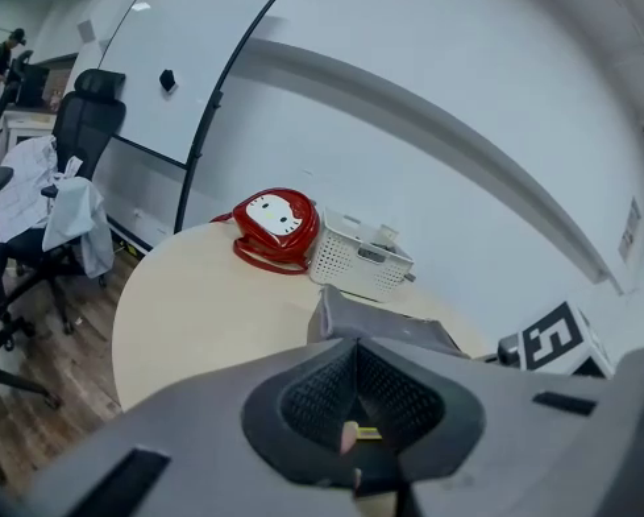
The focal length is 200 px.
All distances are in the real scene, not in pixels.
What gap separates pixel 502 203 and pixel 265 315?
1217 millimetres

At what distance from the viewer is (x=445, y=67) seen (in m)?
0.517

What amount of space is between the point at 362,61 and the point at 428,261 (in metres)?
0.997

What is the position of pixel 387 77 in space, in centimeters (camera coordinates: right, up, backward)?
(24.3, 73.1, -58.0)

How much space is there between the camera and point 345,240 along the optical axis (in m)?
0.433

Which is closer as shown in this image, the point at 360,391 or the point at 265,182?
the point at 360,391

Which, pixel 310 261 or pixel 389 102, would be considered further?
pixel 389 102

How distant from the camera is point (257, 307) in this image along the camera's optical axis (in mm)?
340

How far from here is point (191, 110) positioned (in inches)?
23.55

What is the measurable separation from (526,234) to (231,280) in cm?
144.9

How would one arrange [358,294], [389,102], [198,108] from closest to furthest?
1. [358,294]
2. [198,108]
3. [389,102]

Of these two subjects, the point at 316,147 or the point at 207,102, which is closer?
the point at 207,102

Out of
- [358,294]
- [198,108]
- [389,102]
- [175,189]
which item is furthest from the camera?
[175,189]

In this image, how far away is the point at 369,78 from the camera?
623 mm

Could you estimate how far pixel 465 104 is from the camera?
0.559 metres

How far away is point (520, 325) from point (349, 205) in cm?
151.0

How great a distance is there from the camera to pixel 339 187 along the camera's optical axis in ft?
2.921

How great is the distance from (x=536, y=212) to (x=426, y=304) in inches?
39.85

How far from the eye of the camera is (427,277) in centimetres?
97.5

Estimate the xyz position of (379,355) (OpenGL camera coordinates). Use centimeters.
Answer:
(2.6, -4.5, -8.6)

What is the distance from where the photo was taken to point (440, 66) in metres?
0.520

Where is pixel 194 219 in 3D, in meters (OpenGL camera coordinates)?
(-0.723, 0.202, -1.031)

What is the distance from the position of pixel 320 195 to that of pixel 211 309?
29.31 inches
